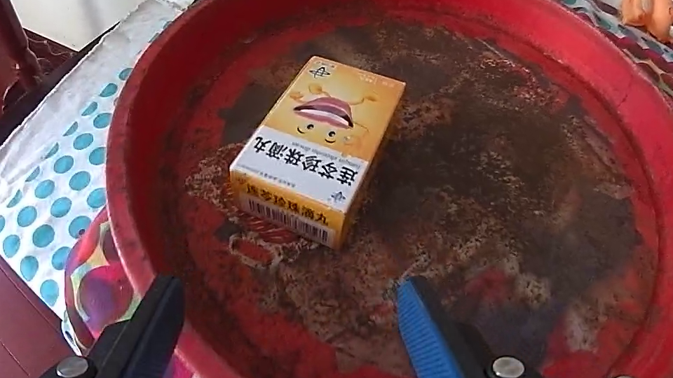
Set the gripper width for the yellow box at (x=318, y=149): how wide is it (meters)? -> 0.053 meters
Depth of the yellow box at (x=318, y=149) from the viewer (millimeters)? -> 179 millimeters
